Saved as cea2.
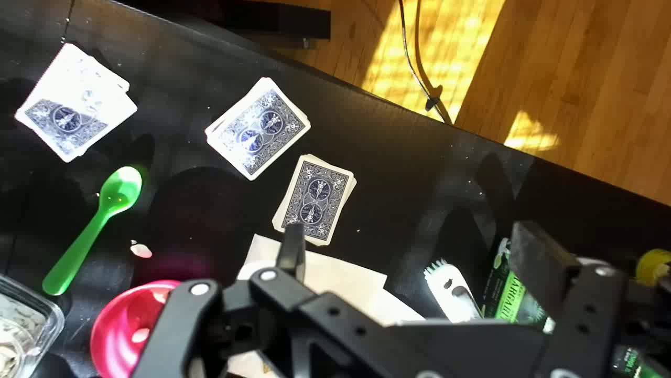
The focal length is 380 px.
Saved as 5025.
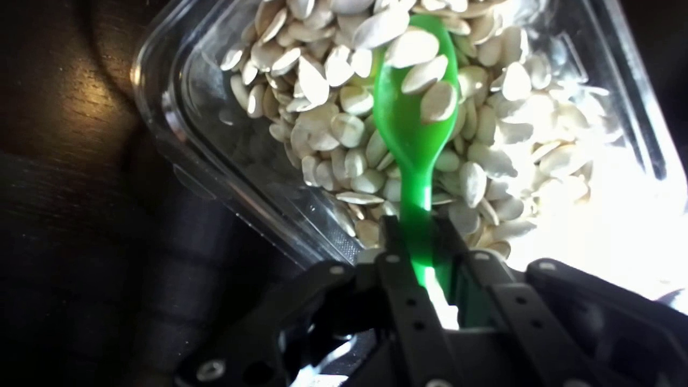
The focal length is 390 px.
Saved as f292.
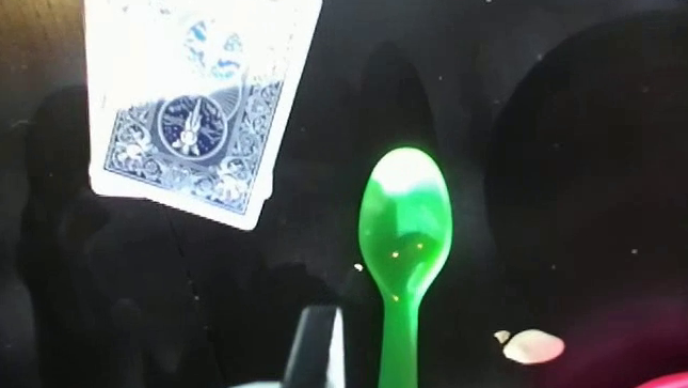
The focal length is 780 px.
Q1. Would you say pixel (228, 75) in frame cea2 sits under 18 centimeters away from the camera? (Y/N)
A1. N

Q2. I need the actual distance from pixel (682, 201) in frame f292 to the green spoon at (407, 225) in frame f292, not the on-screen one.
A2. 9.7 centimeters

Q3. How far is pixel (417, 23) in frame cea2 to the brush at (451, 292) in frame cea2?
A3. 94.0 centimeters

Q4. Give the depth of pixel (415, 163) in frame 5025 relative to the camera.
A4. 14.6 centimeters

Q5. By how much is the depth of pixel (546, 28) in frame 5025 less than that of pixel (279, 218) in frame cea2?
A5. 29.1 centimeters

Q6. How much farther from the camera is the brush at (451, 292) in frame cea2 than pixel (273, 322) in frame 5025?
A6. 34.0 centimeters

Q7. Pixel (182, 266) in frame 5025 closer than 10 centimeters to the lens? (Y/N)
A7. N

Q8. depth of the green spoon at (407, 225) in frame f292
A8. 27.3 centimeters

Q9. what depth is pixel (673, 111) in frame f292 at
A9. 26.4 centimeters

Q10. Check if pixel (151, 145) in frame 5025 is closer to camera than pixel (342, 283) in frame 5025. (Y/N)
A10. N

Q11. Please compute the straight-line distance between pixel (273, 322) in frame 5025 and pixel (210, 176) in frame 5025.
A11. 13.6 centimeters

